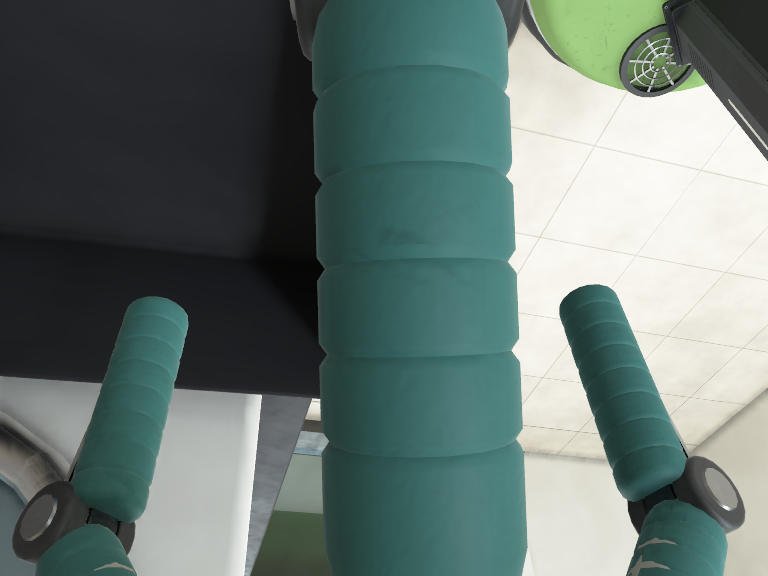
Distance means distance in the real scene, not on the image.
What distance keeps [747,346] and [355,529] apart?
8.025 ft

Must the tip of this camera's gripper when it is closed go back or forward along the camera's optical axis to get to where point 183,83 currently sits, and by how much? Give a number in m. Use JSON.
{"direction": "forward", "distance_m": 0.294}

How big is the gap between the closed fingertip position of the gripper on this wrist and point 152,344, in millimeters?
55

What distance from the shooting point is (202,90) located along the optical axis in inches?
16.88

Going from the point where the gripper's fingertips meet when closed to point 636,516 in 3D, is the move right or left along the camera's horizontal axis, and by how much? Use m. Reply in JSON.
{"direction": "right", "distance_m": 0.050}

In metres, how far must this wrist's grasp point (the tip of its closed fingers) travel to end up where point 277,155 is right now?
0.356

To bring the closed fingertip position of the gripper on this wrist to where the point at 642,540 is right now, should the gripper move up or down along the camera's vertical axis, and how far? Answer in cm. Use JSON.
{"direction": "down", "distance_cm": 6.0}

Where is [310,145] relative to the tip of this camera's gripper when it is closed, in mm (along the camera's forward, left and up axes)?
(334, 52, 87)

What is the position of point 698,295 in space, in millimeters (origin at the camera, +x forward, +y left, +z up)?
(1951, -957, -23)

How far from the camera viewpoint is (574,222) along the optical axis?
67.40 inches

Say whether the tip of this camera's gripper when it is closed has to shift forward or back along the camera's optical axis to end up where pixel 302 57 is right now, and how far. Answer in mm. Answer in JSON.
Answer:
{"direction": "forward", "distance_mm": 285}

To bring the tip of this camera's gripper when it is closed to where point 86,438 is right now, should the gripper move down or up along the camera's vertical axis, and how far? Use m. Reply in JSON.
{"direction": "down", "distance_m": 0.045}

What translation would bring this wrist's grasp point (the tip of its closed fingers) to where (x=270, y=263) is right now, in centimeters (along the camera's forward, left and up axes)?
(40.9, 9.4, 0.4)

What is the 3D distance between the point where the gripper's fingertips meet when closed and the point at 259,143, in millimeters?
353

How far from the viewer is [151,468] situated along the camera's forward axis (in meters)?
0.122

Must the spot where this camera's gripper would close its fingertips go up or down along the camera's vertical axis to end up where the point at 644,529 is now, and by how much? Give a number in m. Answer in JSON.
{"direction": "down", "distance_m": 0.059}

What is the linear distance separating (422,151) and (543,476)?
2.678 m

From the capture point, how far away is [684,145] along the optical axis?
1549 mm

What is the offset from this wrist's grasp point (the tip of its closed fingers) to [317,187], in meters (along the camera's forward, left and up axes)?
(0.361, 0.049, 0.061)

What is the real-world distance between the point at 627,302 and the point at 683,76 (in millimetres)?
940
